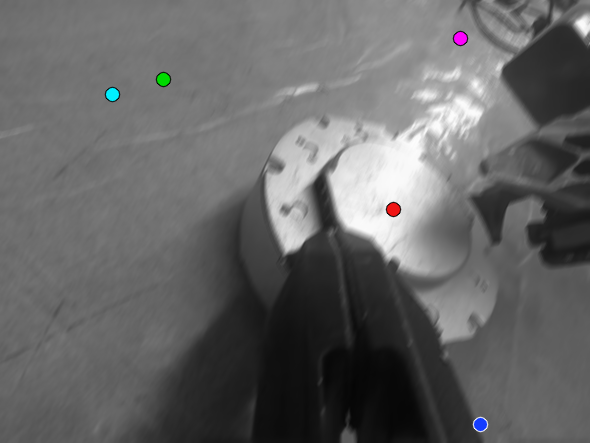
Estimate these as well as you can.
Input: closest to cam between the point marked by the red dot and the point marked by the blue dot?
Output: The point marked by the red dot.
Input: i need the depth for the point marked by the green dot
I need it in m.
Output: About 0.169 meters.
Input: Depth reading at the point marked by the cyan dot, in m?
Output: About 0.149 meters.
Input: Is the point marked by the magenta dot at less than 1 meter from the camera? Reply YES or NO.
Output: YES.
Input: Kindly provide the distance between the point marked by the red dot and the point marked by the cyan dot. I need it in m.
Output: About 0.123 meters.
